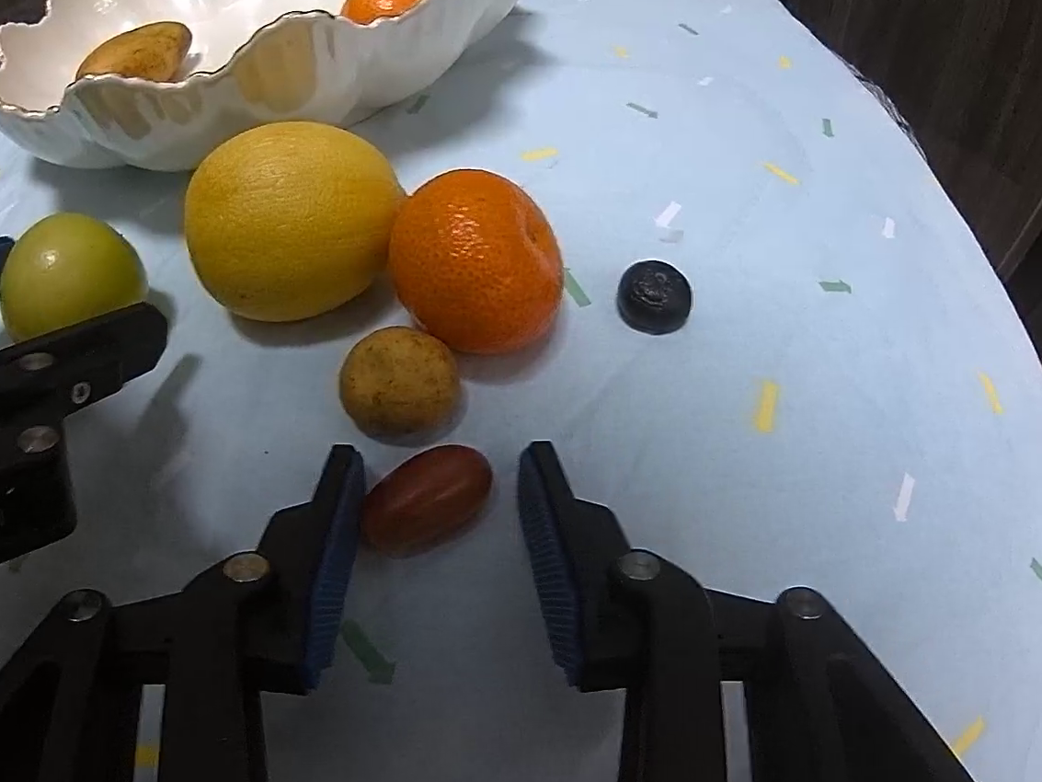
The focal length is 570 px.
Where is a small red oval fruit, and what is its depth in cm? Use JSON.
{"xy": [439, 488], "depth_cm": 11.0}
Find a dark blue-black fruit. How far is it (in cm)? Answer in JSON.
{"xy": [653, 297], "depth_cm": 14.3}
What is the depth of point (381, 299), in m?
0.160
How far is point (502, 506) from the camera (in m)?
0.120
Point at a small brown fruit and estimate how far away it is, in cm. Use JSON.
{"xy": [397, 376], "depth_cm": 12.2}
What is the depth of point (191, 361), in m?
0.151
